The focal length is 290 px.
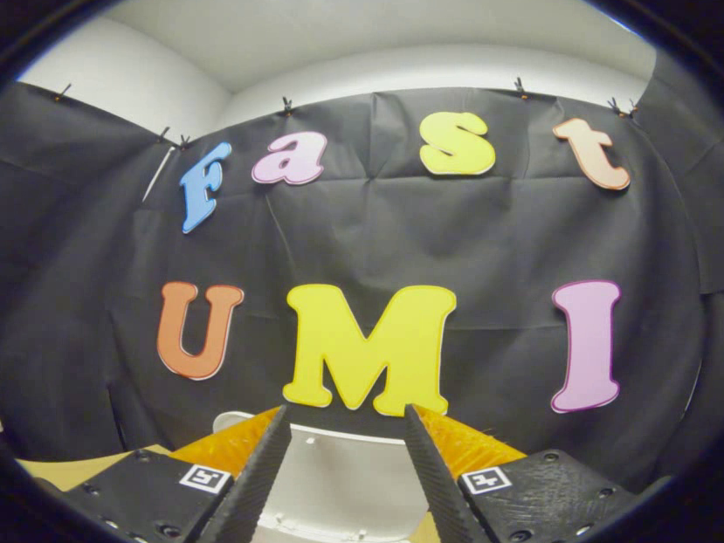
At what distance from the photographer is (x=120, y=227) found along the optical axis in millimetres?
777

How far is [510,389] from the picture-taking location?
1.407 ft

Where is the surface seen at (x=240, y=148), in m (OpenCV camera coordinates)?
(-0.433, -0.512, 0.852)

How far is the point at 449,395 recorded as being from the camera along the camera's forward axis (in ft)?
1.524

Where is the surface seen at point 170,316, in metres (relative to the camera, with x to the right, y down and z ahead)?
(-0.562, 0.143, 0.669)

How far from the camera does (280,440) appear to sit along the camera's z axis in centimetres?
11.2

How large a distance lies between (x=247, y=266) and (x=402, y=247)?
1.266 feet

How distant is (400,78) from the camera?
111.2 centimetres

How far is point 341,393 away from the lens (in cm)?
52.3

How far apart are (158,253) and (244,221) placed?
38.7 cm

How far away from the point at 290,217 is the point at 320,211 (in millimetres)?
80

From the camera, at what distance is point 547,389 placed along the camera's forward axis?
0.402m

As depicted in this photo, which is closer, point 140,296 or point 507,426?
point 507,426

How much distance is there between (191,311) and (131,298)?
0.319 metres

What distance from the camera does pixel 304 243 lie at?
638 millimetres

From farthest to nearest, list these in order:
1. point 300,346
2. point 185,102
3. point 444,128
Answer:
point 185,102 > point 444,128 > point 300,346

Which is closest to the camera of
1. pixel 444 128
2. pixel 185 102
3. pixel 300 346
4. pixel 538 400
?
pixel 538 400

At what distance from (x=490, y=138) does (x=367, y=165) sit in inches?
13.64

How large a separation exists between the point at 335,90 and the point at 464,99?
2.911 feet

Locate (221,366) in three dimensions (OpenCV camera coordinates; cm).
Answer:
(-35.1, 26.5, 59.4)

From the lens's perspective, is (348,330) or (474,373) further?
(348,330)

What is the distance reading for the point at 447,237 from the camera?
0.563 metres

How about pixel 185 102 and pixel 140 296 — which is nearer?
pixel 140 296
